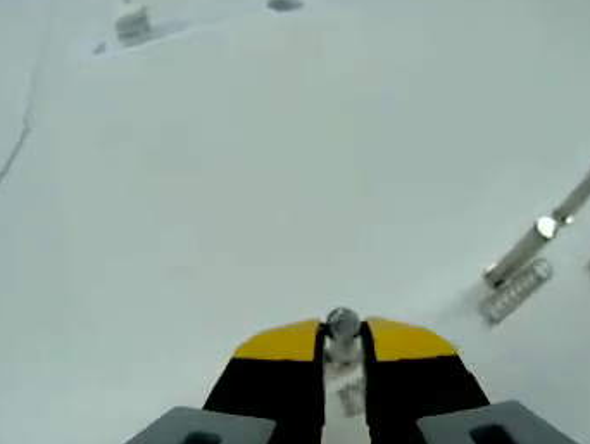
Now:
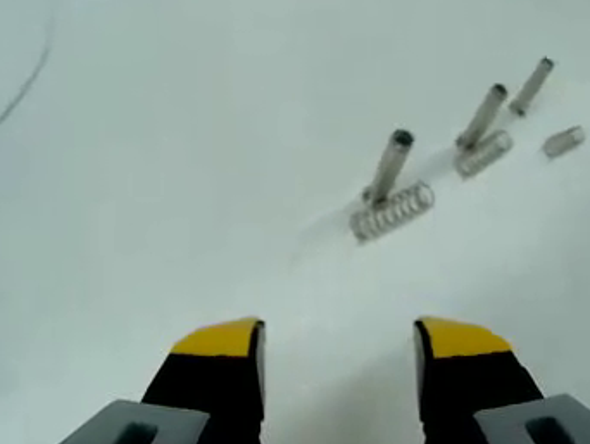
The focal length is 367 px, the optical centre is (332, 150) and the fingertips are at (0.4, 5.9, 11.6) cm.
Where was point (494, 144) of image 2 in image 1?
[531, 275]
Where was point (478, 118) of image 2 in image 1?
[515, 255]
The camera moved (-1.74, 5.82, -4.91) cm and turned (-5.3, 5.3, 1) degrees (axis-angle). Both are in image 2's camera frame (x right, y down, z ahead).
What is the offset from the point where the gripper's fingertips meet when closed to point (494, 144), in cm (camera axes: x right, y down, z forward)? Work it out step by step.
Same point in image 1: (531, 275)
Lens distortion: too large to triangulate
Depth ≈ 25.4 cm
Right of the camera ≈ 12.0 cm
Down from the camera ≈ -0.5 cm
From the fingertips = (right, down, depth) - fingertips = (12.0, -0.5, 25.4) - (0.4, 5.9, 11.6) = (11.6, -6.4, 13.8) cm
Between the fingers? no
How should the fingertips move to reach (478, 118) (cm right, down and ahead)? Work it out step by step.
Same point in image 1: (515, 255)
Lens distortion: too large to triangulate
Depth ≈ 23.1 cm
Right of the camera ≈ 9.7 cm
Down from the camera ≈ -2.1 cm
From the fingertips = (right, down, depth) - fingertips = (9.7, -2.1, 23.1) - (0.4, 5.9, 11.6) = (9.3, -8.0, 11.5) cm
Between the fingers? no
